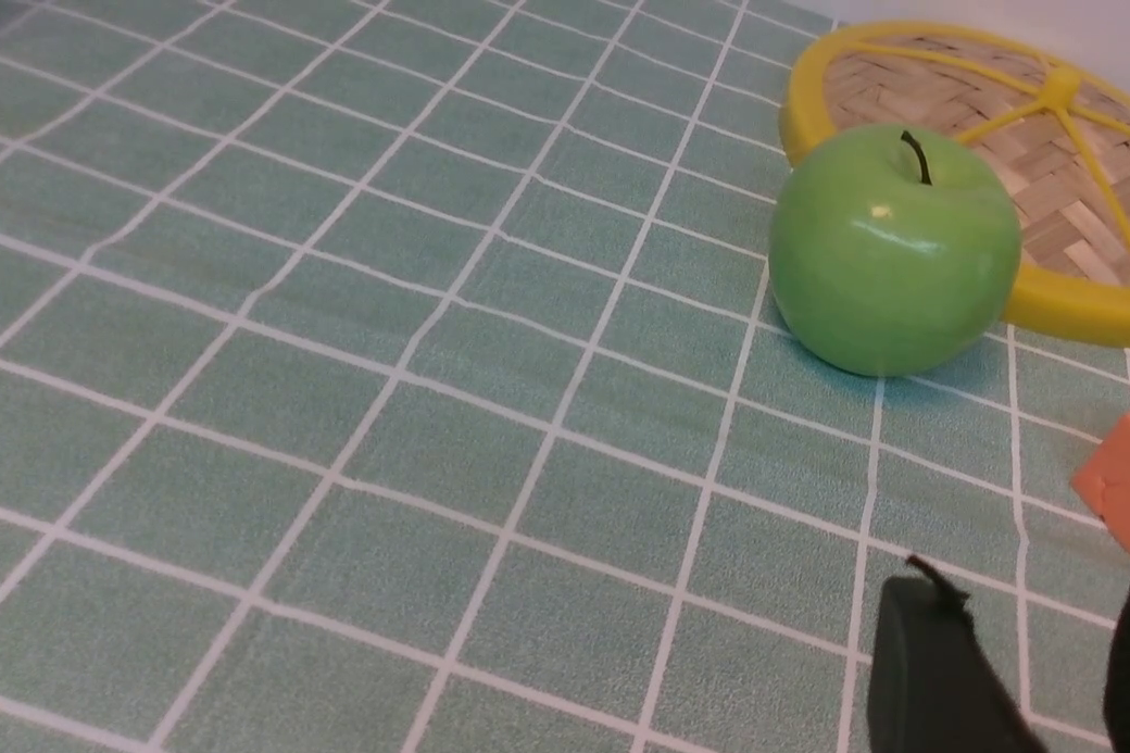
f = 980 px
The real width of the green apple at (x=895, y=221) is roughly 7.7cm.
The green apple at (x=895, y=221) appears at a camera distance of 29.4cm.
